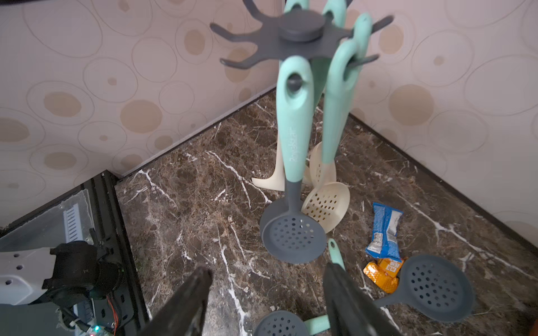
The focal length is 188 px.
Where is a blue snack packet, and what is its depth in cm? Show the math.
Position in the image: (384, 230)
Endpoints: (383, 258), (391, 208)
Size in the image = √((391 - 383)² + (258 - 208)²) = 51 px
Physical size ≈ 11.1 cm
Depth = focal length × physical size / size in the image = 188 × 11.1 / 51 = 40.9 cm
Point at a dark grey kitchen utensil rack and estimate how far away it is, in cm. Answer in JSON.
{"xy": [301, 27], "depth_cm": 10.4}
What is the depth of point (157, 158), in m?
0.623
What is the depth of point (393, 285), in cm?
37.2
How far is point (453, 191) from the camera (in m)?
0.463
